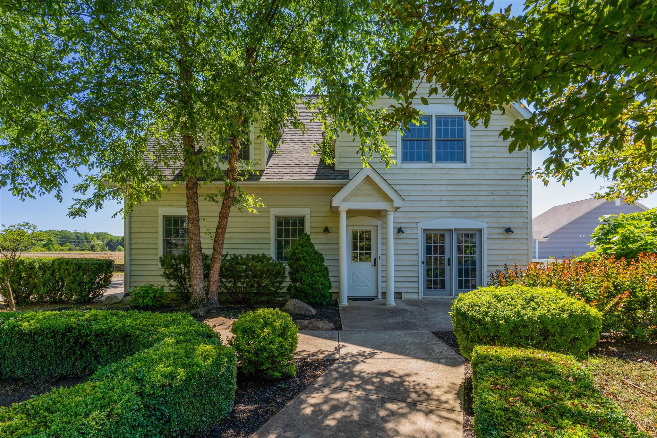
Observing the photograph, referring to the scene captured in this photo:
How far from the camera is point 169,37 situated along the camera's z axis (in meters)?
5.68

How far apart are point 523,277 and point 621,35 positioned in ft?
16.4

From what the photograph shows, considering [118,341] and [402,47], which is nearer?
[118,341]

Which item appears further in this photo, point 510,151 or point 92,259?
point 92,259

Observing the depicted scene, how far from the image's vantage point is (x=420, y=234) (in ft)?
30.5

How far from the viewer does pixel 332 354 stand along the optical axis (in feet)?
15.5

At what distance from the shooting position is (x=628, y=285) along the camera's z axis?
4.96 meters

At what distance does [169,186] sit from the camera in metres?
8.67

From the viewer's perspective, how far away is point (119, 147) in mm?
6516

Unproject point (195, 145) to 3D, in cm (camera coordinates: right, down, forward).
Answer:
(-358, -198, 801)

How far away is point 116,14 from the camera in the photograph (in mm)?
4609

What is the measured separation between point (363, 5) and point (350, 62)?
4.33ft

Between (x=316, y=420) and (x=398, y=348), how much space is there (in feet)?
7.88

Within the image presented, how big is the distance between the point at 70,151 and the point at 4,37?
6.85 ft

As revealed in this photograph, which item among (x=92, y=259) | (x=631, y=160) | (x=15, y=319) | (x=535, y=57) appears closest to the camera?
(x=535, y=57)

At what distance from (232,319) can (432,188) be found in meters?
6.76

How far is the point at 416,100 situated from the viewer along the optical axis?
9.29 meters

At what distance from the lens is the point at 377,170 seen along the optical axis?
9.27 meters

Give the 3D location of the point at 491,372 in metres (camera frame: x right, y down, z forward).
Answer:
(1.50, 1.40, 2.74)

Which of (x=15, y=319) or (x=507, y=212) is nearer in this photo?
(x=15, y=319)

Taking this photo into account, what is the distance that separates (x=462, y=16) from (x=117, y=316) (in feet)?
20.2

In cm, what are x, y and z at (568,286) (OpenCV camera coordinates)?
(425, 120, 530)

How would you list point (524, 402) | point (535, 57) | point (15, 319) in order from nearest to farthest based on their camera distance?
point (524, 402) < point (535, 57) < point (15, 319)
